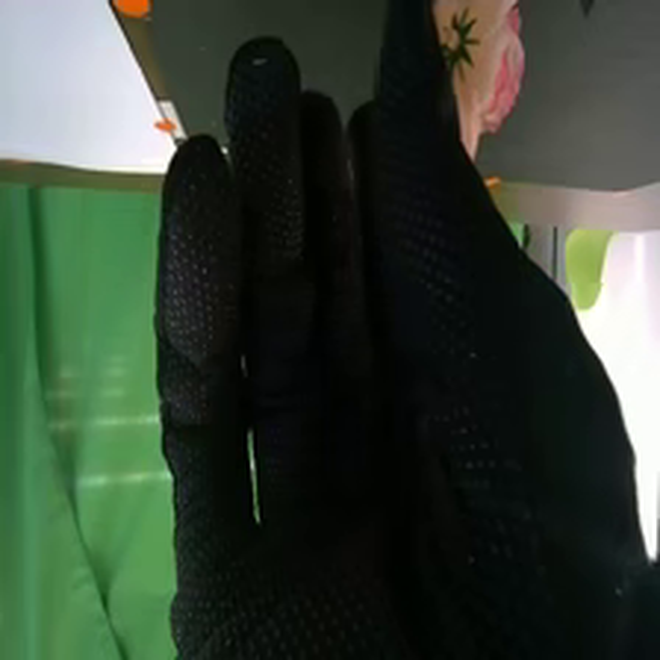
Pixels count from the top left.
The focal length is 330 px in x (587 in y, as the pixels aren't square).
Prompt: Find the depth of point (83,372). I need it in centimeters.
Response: 108.3

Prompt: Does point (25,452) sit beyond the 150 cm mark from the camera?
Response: no

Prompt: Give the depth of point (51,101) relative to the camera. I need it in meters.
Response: 0.198

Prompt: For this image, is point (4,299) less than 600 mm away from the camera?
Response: no

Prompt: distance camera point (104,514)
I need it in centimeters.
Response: 111.5

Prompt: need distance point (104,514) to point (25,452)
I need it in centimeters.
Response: 24.8

